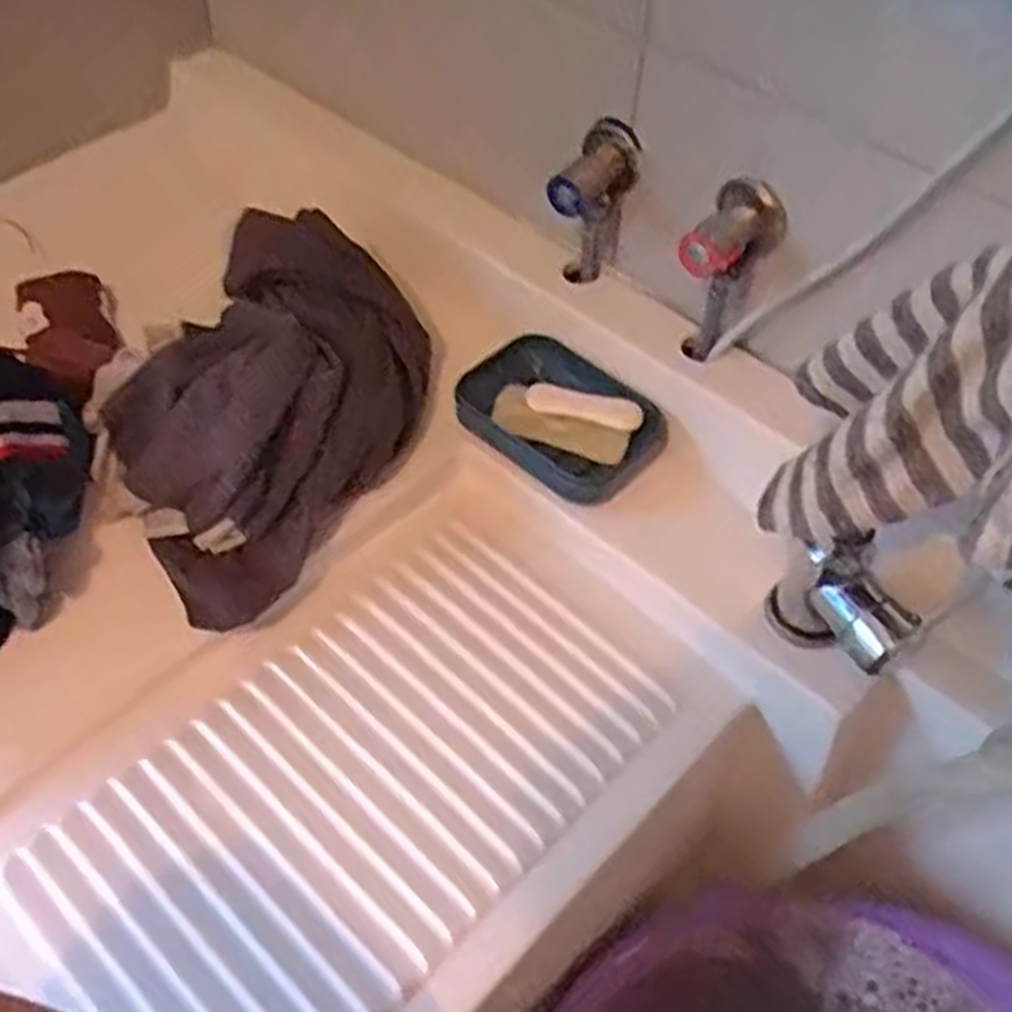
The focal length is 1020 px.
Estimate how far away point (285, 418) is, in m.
0.590
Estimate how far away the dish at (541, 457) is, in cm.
68.5
